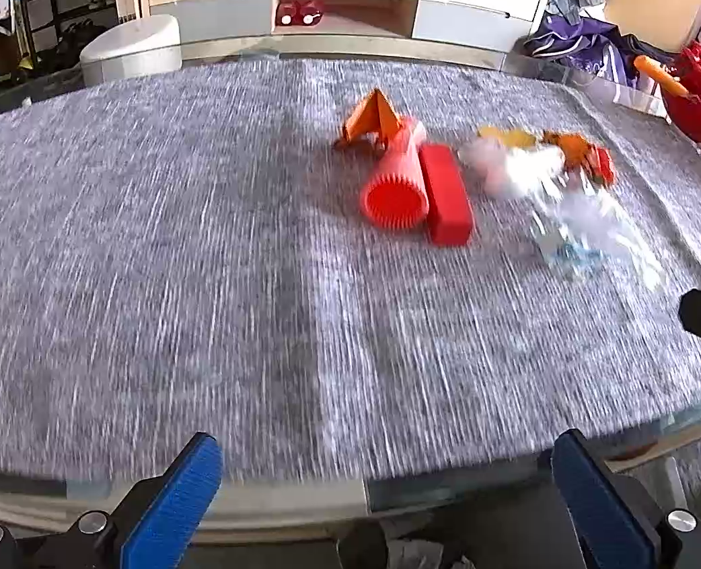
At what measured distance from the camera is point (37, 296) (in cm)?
19.2

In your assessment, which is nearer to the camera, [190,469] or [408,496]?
[190,469]

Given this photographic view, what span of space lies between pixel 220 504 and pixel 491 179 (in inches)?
9.39

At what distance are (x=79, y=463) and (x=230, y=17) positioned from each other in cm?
152.6

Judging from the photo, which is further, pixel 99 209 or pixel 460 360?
pixel 99 209

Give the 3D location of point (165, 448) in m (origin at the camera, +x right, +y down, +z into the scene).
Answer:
(-0.078, 0.065, 0.150)

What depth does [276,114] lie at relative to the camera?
311 mm

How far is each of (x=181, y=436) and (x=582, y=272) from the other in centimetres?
23.7

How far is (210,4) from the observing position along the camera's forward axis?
1.16 metres

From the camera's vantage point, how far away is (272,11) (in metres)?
1.24

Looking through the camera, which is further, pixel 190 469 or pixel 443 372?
pixel 443 372

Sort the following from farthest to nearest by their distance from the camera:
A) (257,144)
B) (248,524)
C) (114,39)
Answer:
(114,39), (257,144), (248,524)

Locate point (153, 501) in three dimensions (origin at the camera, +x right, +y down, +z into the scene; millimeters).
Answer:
(-44, 45, 73)

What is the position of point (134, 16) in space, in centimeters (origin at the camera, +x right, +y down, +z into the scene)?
(-78.9, -96.3, 109.9)

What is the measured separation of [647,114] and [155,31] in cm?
123.7

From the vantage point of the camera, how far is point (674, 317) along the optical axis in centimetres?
21.2

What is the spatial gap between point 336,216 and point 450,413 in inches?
5.10

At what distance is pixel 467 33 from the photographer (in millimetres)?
1317

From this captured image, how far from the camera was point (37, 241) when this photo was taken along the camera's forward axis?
0.717 feet

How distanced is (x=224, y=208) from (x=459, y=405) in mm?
172

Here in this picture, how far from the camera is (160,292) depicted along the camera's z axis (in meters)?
0.20

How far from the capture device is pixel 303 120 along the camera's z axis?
30.5cm

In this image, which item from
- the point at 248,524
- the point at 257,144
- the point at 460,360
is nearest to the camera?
the point at 248,524
